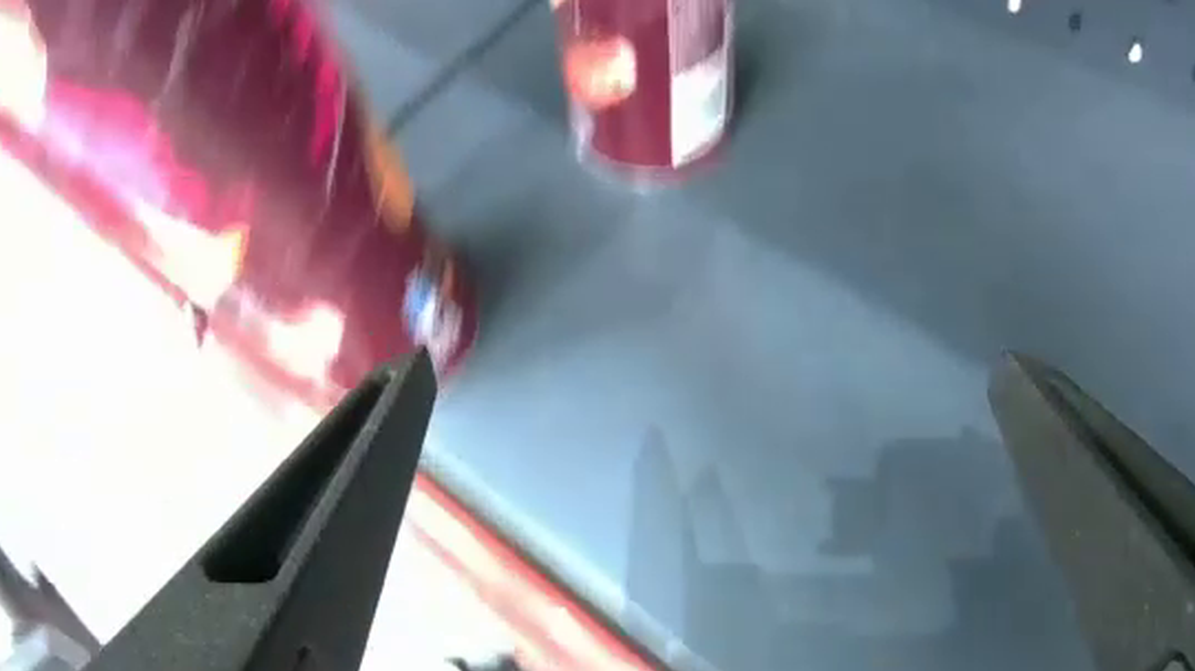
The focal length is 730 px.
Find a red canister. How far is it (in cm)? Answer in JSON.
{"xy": [648, 56], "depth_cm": 23.4}
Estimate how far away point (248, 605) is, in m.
0.074
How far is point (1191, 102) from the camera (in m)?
0.289
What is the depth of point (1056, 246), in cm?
26.3
